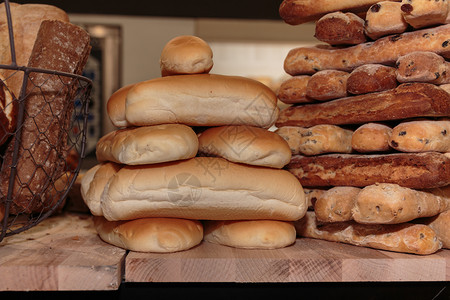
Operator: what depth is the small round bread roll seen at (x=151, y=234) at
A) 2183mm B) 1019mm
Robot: B
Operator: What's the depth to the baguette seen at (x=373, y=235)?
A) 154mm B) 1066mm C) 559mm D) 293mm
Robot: B
